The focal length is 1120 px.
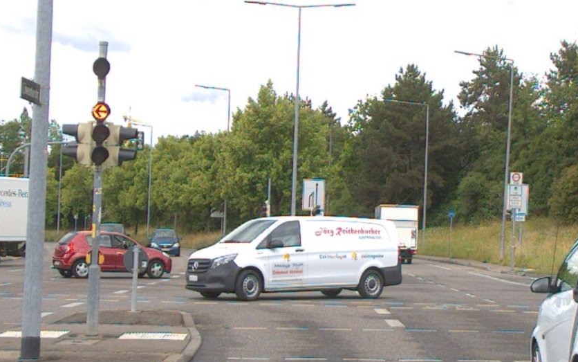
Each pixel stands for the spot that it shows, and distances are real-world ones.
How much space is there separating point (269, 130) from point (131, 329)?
176ft

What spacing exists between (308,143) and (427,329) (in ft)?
176

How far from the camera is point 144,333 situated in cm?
1607

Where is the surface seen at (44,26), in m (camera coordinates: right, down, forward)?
(-2.53, -1.52, 11.82)

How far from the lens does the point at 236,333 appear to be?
55.0 feet

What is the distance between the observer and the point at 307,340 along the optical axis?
1575 cm

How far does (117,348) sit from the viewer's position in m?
14.1

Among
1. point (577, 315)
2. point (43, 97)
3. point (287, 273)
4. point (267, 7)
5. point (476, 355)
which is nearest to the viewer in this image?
point (577, 315)

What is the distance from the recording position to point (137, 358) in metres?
11.9

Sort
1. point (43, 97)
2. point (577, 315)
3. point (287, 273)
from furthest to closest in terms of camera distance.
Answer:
point (287, 273) > point (43, 97) > point (577, 315)

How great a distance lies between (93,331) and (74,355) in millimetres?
3267

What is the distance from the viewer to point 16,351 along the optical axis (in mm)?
13302

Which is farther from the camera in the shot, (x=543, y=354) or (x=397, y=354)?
(x=397, y=354)

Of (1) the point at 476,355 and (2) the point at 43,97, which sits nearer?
(2) the point at 43,97

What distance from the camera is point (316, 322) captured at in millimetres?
18759

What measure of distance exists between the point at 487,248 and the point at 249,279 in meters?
46.6

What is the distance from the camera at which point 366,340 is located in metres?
15.8

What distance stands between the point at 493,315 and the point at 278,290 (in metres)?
6.18

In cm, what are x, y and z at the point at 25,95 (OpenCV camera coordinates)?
(-259, -80, 1119)

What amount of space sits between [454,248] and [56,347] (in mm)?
65929

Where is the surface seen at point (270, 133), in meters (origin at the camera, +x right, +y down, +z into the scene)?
(-1.15, -2.79, 70.29)

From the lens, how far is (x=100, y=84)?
1550 cm

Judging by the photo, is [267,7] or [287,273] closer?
[287,273]
